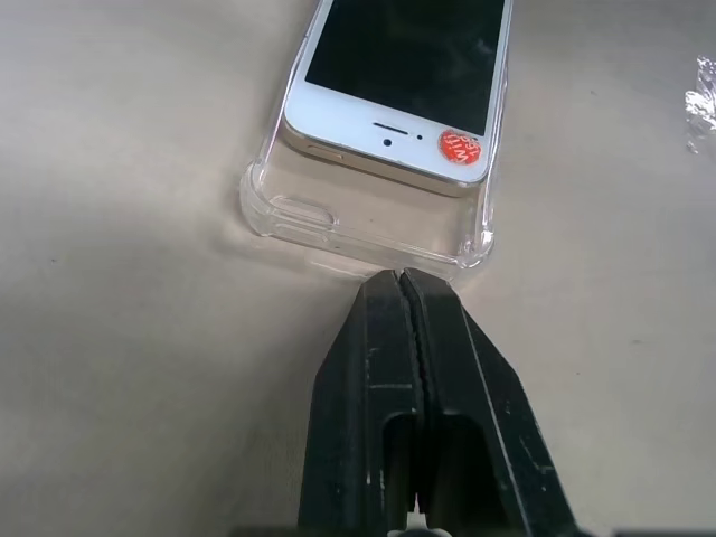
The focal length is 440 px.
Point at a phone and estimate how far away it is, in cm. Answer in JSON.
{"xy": [394, 97], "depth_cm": 11.5}
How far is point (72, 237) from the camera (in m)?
0.094
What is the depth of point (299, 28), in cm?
12.5
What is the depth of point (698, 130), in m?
0.150
